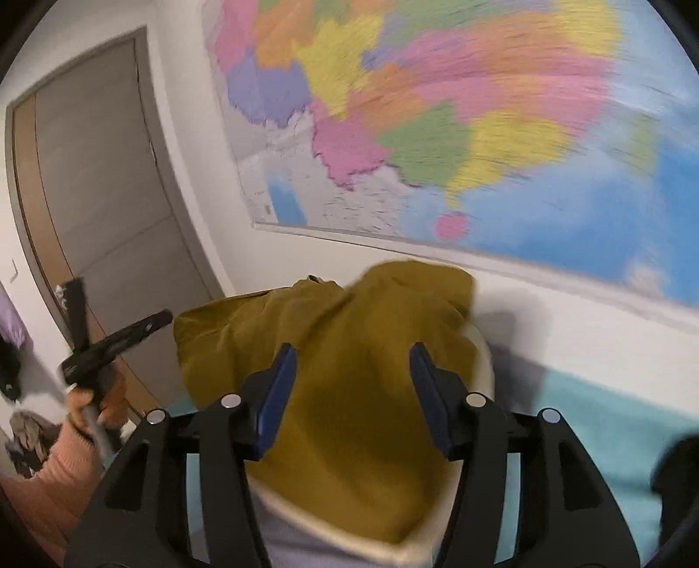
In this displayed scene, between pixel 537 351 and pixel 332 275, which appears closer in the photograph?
pixel 537 351

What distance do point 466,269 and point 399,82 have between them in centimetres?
18.0

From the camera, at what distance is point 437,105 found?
151 mm

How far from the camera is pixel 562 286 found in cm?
17.2

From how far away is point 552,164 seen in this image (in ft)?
0.43

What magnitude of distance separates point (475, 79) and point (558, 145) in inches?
2.74

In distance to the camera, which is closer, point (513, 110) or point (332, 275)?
point (513, 110)

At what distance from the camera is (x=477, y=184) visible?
184 millimetres

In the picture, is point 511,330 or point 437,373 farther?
point 511,330

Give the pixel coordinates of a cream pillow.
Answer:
[483,350]

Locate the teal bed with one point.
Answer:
(590,420)

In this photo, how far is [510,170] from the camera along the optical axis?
0.16m

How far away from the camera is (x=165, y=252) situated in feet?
3.30

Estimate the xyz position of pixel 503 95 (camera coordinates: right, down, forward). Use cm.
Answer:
(9.8, -12.7, 11.6)

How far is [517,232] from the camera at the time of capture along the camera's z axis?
0.606ft

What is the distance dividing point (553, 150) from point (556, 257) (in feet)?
0.28

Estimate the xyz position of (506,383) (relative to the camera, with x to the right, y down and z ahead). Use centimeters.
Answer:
(18.1, 10.3, 26.2)

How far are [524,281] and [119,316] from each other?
1.43m

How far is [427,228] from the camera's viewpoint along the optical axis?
9.83 inches
